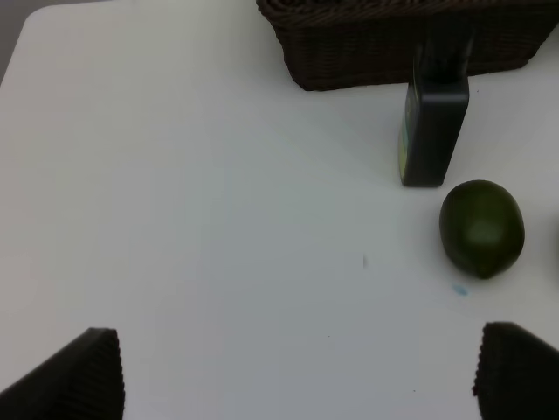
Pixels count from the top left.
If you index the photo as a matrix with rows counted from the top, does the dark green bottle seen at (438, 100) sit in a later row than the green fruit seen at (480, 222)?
no
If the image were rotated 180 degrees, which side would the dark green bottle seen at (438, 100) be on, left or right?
left
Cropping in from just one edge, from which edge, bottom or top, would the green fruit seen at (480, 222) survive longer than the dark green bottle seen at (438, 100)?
top
